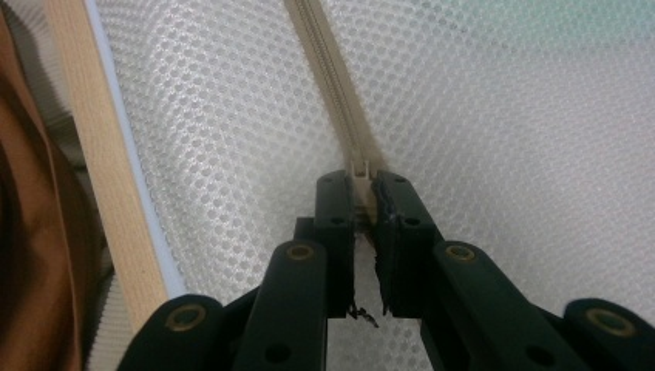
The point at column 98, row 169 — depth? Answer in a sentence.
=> Judging by eye, the point at column 98, row 169 is 144 mm from the camera.
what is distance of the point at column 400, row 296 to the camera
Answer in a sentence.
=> In this image, the depth of the point at column 400, row 296 is roughly 77 mm.
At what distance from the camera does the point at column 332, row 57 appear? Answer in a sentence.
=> The estimated depth of the point at column 332, row 57 from the camera is 128 mm.
